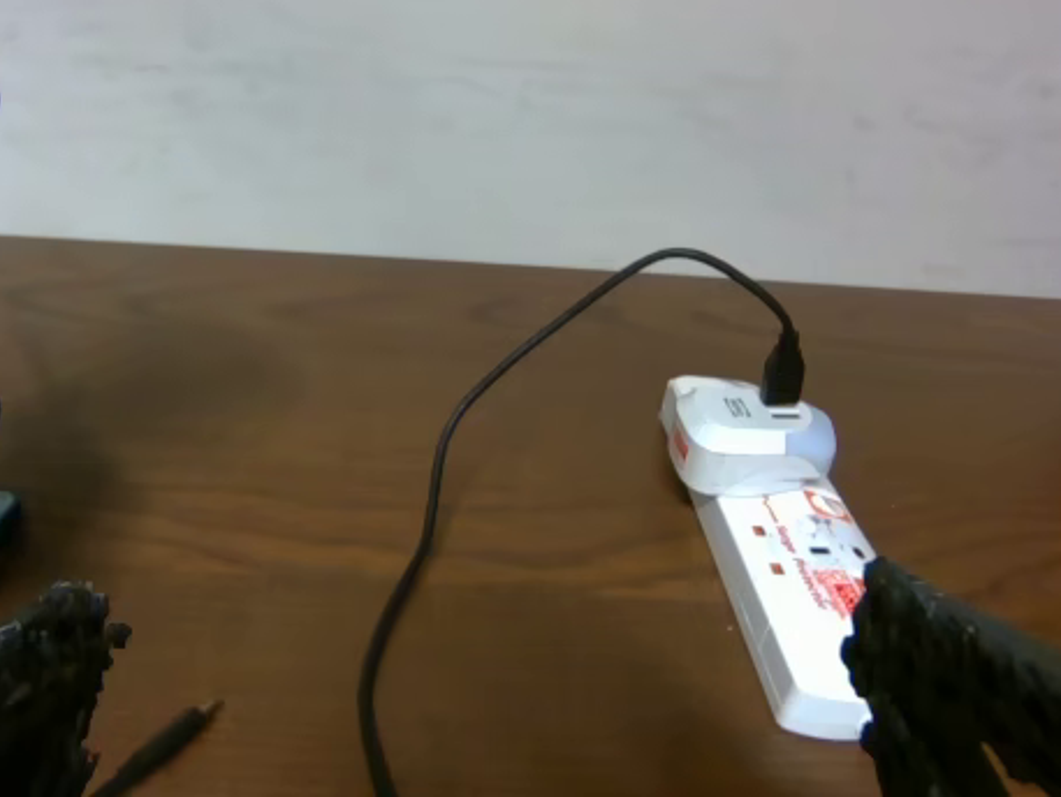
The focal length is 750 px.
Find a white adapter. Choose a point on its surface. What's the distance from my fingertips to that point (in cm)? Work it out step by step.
Where the fingertips would meet: at (457, 653), depth ≈ 9.5 cm
White adapter: at (751, 450), depth ≈ 34.0 cm
Ahead = object depth - fingertip depth = 34.0 - 9.5 = 24.5 cm
Right of the fingertips ≈ 13.3 cm
Down from the fingertips ≈ -0.1 cm
Distance = √(ahead² + right² + down²) = √(24.5² + 13.3² + (-0.1)²) = 27.9 cm
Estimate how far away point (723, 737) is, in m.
0.260
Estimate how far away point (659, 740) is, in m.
0.259
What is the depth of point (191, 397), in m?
0.422
